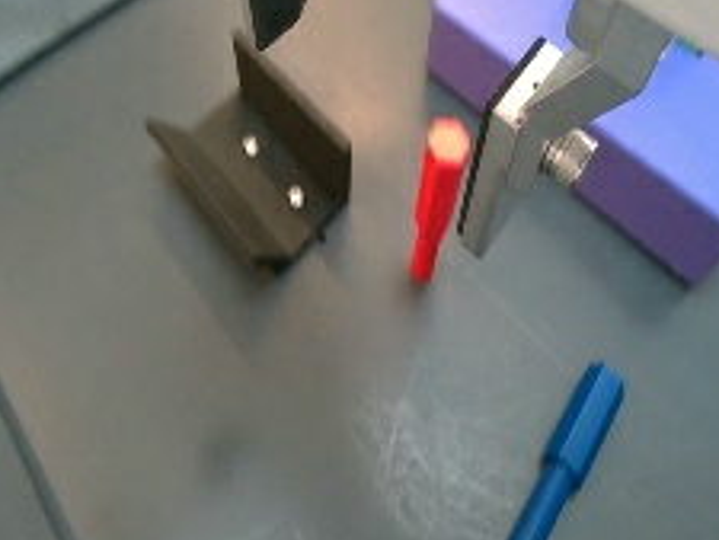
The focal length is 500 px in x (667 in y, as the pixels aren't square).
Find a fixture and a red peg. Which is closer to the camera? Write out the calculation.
Fixture: pixel (257, 164), depth ≈ 37.0 cm
Red peg: pixel (439, 196), depth ≈ 27.0 cm
Compare the depths: 27.0 < 37.0
Closer to the camera: red peg
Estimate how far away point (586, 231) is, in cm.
35.4
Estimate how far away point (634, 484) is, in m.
0.281
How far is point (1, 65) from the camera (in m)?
0.408
